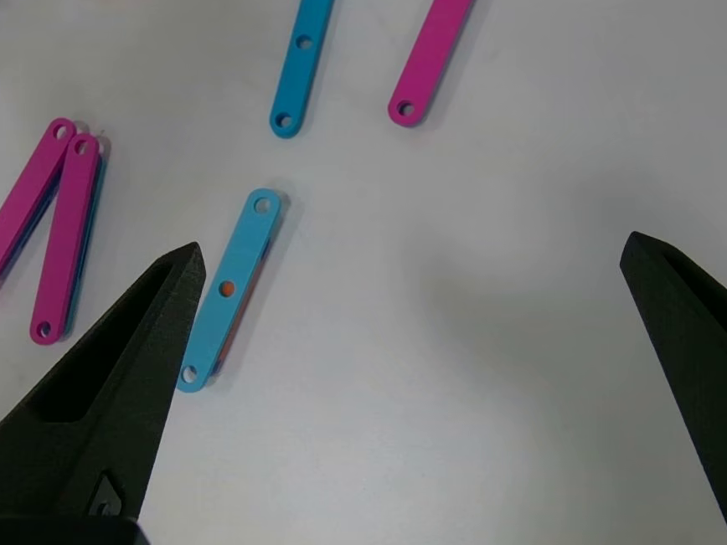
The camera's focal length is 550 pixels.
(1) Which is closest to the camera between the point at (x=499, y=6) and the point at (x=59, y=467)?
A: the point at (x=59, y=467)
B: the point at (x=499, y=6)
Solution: A: the point at (x=59, y=467)
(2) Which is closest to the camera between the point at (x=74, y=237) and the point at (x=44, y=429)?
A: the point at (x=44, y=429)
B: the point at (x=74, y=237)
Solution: A: the point at (x=44, y=429)
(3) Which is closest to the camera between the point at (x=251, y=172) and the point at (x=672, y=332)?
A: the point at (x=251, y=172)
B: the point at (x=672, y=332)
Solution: B: the point at (x=672, y=332)
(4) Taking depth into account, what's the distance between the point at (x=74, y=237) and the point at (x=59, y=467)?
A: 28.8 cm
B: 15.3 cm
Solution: A: 28.8 cm
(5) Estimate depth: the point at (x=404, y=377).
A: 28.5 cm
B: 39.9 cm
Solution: A: 28.5 cm
